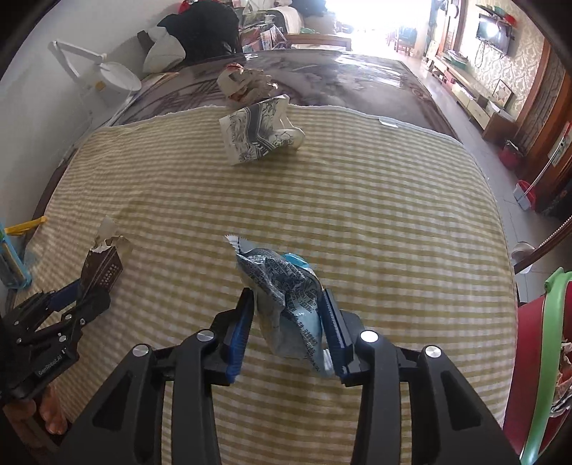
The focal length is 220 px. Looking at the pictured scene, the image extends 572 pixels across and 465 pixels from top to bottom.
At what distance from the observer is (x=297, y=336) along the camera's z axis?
0.10 m

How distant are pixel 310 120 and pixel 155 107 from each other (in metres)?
0.35

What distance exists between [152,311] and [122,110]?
54.1 cm

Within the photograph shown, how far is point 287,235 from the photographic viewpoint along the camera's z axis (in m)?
0.17

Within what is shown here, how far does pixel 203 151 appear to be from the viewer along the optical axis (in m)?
0.24

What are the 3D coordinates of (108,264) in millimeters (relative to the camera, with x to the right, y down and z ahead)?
(-152, 20, 141)

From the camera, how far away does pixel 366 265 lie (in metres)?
0.16

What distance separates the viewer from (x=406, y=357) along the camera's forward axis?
0.07 m

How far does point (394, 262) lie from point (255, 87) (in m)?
0.27

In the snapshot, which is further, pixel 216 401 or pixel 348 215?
pixel 348 215

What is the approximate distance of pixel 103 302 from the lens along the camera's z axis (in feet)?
0.45

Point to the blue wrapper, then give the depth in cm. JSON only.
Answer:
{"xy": [290, 304], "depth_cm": 10.1}

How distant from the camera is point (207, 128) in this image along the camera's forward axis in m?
0.26

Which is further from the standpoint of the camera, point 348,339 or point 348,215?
point 348,215

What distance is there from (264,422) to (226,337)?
95mm

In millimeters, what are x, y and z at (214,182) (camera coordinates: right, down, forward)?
(-73, -59, 209)

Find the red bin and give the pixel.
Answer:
(533, 358)

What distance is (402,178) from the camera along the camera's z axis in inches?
7.68

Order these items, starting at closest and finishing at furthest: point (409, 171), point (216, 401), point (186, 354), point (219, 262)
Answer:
point (186, 354) < point (216, 401) < point (219, 262) < point (409, 171)
